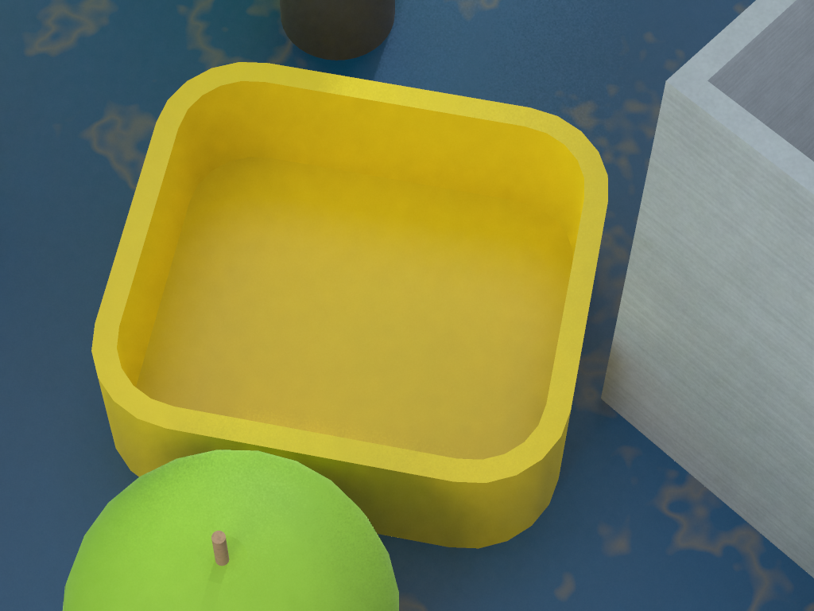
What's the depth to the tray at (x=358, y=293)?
Its depth is about 0.474 m.

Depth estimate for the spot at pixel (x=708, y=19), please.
It's about 0.515 m away.

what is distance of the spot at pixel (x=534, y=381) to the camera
Around 0.464 m.

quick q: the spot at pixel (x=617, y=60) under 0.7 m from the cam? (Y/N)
Y.

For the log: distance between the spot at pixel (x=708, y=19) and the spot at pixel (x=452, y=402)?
About 0.122 m apart.

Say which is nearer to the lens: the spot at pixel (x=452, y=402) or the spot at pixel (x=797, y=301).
The spot at pixel (x=797, y=301), it seems.

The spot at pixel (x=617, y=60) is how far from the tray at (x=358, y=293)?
approx 0.090 m

